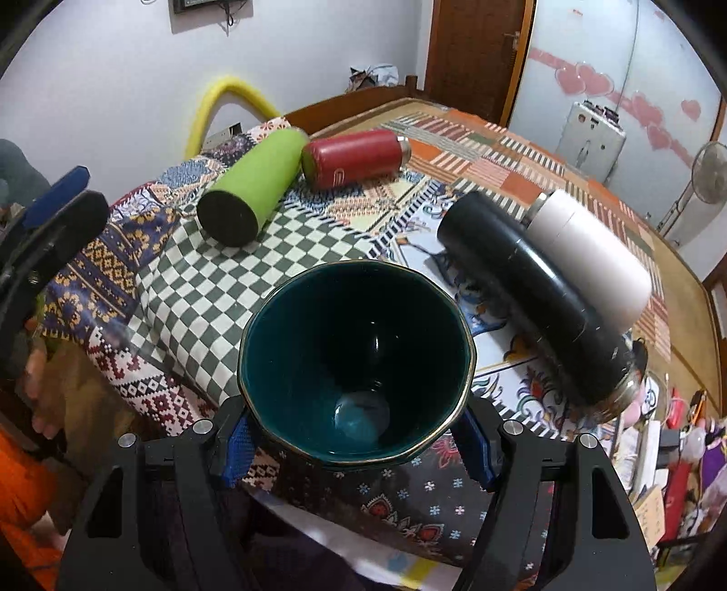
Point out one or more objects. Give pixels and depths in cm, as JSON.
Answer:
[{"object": "dark teal cup", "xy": [356, 363], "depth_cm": 13.0}]

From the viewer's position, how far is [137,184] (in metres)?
0.825

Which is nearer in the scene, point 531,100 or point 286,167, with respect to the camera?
point 286,167

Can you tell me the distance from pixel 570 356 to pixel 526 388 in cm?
4.3

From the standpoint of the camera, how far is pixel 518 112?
4.449 ft

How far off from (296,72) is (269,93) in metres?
0.217

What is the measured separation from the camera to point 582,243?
166 mm

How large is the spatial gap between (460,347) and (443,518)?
0.398ft

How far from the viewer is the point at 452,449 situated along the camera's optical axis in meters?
0.149

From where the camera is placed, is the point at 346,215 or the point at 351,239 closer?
the point at 351,239

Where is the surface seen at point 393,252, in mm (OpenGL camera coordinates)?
(34, 43, -244)

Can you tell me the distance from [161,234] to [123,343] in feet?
0.413

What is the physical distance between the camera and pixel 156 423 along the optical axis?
0.195 meters

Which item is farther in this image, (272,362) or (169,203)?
(169,203)

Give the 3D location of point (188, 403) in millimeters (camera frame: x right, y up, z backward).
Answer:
(-146, -89, -204)

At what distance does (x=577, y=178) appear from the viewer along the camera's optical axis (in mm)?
764

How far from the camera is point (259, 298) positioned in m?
0.212

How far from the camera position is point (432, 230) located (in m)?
0.264
